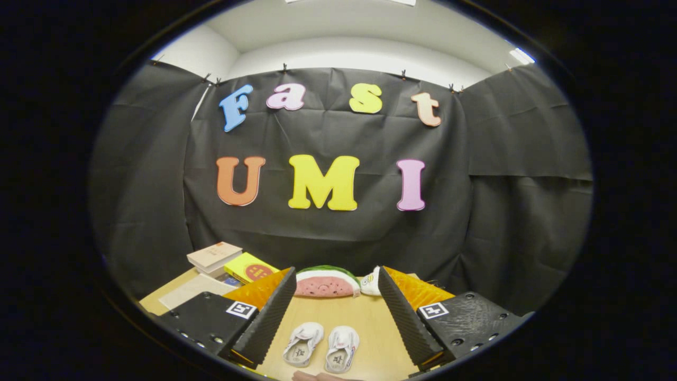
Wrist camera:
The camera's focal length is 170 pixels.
nearer the camera, the surface at (338,243) or the white plush at pixel (371,282) = white plush at pixel (371,282)
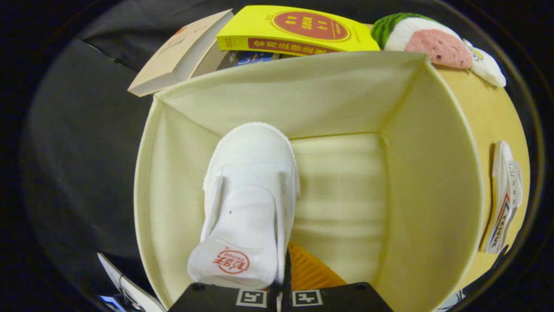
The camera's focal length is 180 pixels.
nearer the camera, the surface at (180,84) or the beige book at pixel (180,52) = surface at (180,84)
